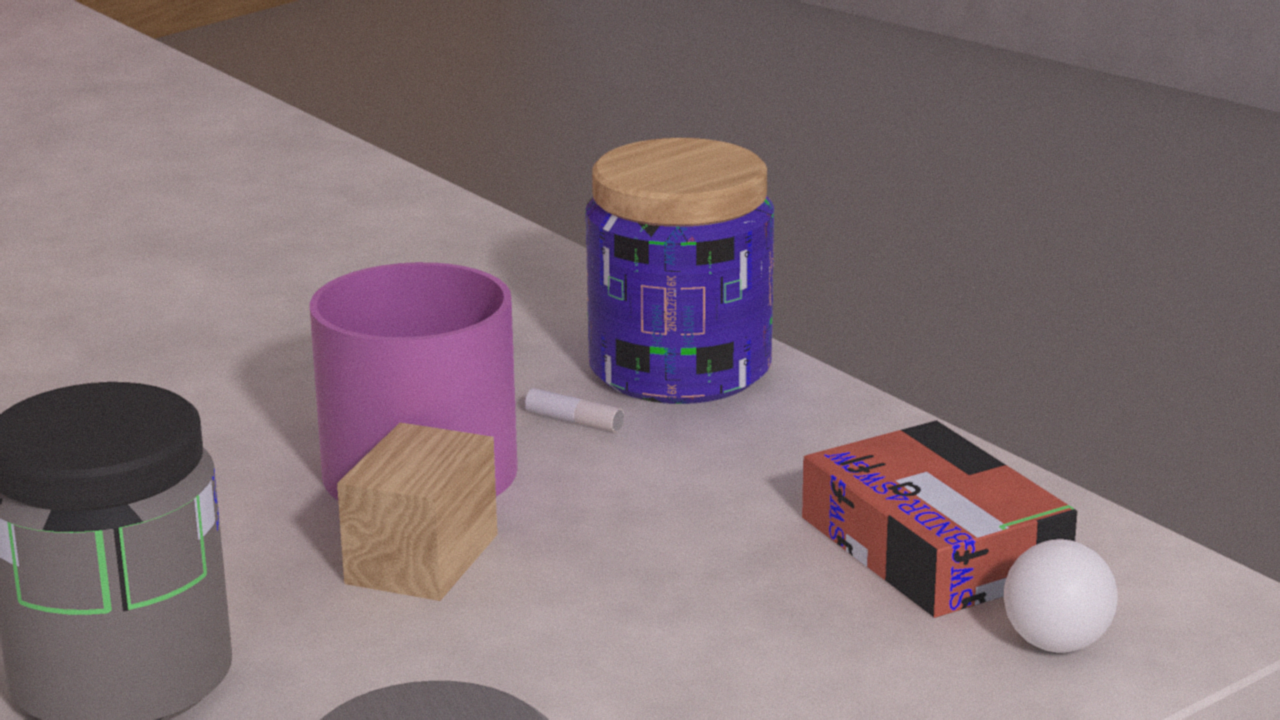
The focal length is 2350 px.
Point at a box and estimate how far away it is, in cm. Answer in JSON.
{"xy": [931, 513], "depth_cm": 87.3}
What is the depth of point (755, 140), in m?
3.492
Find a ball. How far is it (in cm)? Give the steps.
Location: (1060, 596)
Opposite edges: (1020, 556), (1100, 636)
Size in pixels = √((1100 − 1020)² + (636 − 556)²) = 113 px
Physical size ≈ 3.9 cm
Distance = focal length × physical size ÷ size in pixels = 2350 × 3.9 ÷ 113 = 81.1 cm
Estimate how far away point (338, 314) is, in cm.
96.4
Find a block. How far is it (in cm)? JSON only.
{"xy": [418, 511], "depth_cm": 86.2}
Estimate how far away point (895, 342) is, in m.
2.812
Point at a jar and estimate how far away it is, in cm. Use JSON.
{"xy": [110, 555], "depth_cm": 76.3}
